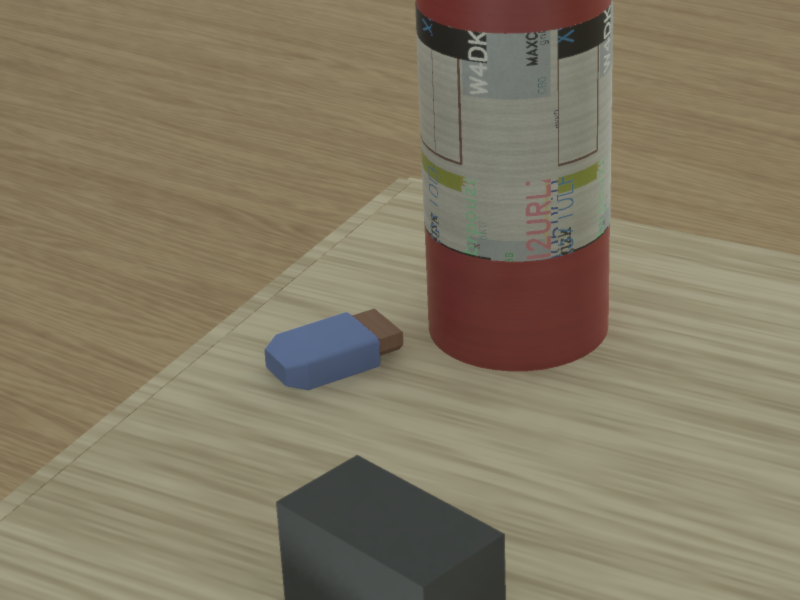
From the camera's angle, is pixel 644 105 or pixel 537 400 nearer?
pixel 537 400

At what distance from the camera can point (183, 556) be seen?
531 mm

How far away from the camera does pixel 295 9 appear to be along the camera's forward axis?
4090 millimetres

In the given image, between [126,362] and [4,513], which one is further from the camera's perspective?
[126,362]

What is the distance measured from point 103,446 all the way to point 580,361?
0.154m

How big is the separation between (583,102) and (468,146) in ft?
0.121

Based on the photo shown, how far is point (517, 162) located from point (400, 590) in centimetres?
16.2

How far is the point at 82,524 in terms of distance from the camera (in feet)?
1.792

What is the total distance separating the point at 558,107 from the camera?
567 millimetres

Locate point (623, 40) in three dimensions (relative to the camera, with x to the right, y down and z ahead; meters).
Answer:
(0.453, -0.525, 3.853)

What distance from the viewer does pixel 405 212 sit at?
0.713 metres

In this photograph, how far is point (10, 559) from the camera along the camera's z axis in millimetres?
533

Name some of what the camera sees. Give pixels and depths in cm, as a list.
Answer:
- plug (331, 349): 60.5 cm

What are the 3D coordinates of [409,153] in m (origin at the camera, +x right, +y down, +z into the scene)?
(0.017, -0.263, 3.420)

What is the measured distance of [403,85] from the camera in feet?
12.128

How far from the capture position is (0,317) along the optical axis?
9.691 feet

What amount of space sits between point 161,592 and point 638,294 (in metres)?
0.214

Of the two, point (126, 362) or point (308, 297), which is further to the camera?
point (126, 362)
